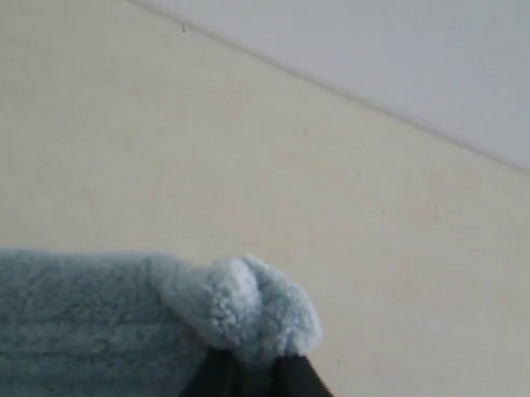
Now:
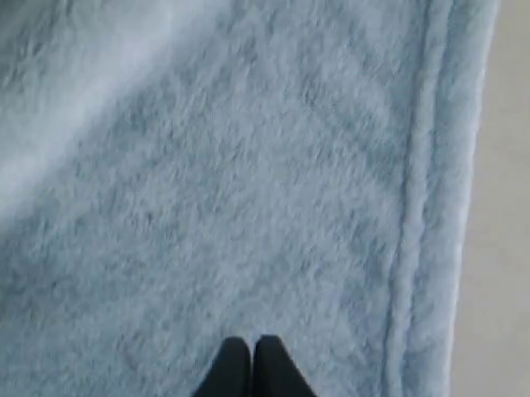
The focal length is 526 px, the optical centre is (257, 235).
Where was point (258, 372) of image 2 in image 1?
on the gripper
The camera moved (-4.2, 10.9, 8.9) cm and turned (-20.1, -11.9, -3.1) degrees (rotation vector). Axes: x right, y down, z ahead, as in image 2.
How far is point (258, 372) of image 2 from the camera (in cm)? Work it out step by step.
In image 1: it moves with the camera, so can't triangulate
Depth: about 9.8 cm
